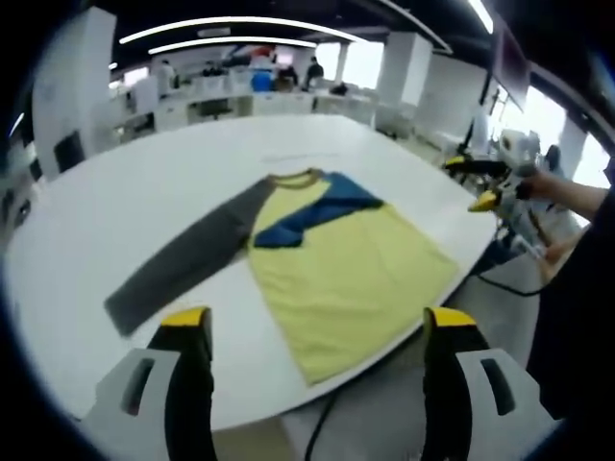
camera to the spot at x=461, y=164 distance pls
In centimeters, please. The camera is 29.2 centimeters from the spot at x=461, y=164.
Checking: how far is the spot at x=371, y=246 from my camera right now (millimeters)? It's roughly 378 millimeters from the lens.
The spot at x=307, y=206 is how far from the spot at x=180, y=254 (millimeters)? Estimated: 273 millimeters.
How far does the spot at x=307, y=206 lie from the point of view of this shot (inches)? The camera is 17.1 inches from the spot at x=307, y=206.
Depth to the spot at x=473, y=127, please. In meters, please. Its depth is about 0.687 meters.
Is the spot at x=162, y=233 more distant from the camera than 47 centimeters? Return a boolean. false
